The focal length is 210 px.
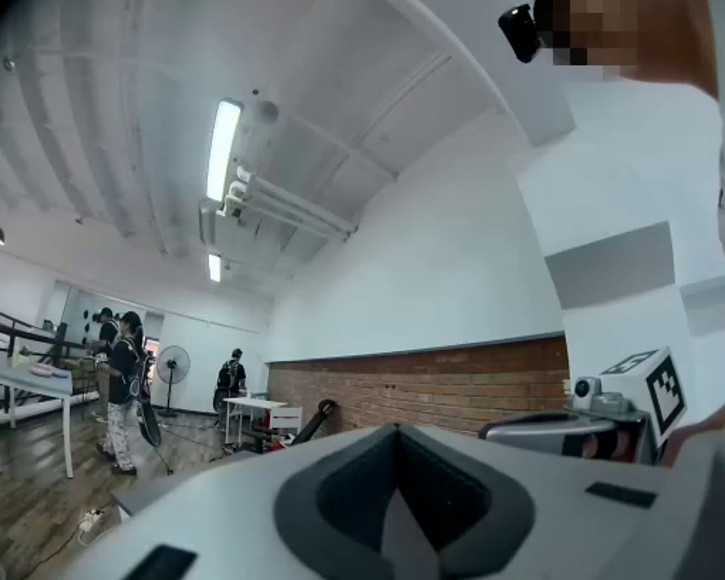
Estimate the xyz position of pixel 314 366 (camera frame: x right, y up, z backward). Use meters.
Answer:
(-0.631, -0.967, -2.651)

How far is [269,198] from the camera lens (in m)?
2.07

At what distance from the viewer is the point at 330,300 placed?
2.41 meters

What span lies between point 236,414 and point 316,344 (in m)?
2.45

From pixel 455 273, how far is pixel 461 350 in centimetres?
43.0

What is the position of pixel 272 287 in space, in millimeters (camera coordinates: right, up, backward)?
(-2205, 80, -5163)

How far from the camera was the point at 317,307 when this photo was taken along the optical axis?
2.69m

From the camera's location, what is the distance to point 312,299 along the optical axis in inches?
117.28

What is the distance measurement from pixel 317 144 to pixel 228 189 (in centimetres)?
108.7

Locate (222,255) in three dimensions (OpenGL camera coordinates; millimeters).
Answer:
(-2454, 650, -3528)

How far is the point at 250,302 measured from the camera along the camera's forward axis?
550.7cm

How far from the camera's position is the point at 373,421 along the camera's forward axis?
4.830 ft

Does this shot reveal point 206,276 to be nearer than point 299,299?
No

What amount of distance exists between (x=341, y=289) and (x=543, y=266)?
1815 millimetres

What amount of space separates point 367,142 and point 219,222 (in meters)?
2.07

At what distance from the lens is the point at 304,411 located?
2.58 metres

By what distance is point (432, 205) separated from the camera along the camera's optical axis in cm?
143.6

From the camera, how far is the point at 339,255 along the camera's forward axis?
260.4 cm

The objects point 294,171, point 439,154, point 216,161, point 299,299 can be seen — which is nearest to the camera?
point 439,154

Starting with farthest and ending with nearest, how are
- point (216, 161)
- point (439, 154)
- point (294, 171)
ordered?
1. point (294, 171)
2. point (216, 161)
3. point (439, 154)

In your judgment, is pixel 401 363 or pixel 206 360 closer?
pixel 401 363

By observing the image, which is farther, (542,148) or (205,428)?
(205,428)

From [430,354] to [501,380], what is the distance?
0.47 meters
